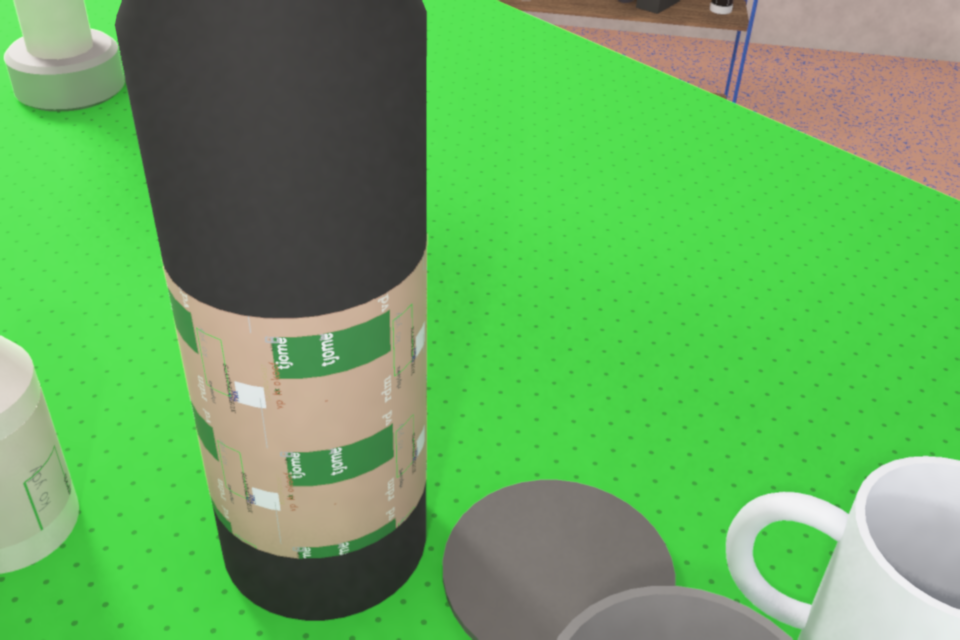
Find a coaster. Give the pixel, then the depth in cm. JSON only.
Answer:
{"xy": [546, 558], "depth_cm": 41.7}

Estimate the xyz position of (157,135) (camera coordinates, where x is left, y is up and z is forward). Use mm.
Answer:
(89, 51, 270)

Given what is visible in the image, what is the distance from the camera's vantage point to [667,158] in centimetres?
69.8

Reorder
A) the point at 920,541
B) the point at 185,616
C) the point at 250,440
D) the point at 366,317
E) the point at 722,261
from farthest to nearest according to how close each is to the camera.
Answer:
the point at 722,261 → the point at 185,616 → the point at 920,541 → the point at 250,440 → the point at 366,317

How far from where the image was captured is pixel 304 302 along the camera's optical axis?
0.294m

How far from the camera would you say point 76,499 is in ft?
1.417

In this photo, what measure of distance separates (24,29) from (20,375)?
0.425 m

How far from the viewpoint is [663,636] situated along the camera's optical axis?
0.303m

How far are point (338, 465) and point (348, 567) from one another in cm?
5.7

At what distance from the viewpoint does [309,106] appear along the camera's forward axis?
10.08 inches

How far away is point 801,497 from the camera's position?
1.134 feet

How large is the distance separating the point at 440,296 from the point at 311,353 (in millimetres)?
259

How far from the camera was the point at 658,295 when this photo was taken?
22.50 inches

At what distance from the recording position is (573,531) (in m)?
0.429

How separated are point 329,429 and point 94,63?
0.498 meters

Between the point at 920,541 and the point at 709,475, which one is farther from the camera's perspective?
the point at 709,475

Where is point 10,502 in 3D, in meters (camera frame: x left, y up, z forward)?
(0.185, -0.072, 0.387)

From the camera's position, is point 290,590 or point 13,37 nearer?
point 290,590
